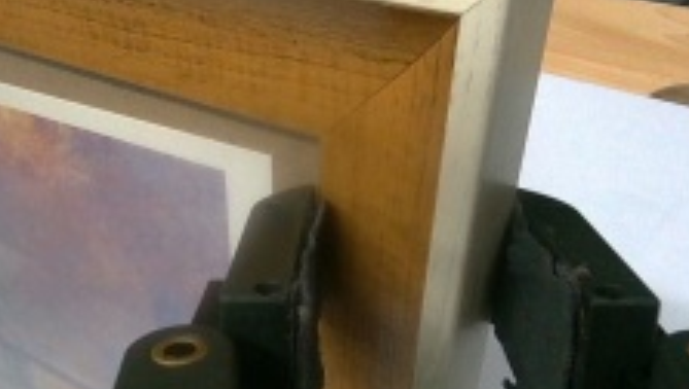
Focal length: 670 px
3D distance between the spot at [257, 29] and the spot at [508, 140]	1.4 inches.
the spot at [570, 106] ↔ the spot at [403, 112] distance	10.2 inches.
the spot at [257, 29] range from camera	3.5 inches.
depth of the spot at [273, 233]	3.3 inches.
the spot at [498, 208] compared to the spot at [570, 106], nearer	The spot at [498, 208].
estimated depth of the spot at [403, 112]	3.1 inches.
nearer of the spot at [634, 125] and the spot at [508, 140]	The spot at [508, 140].
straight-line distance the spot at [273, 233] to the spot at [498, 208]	1.2 inches.
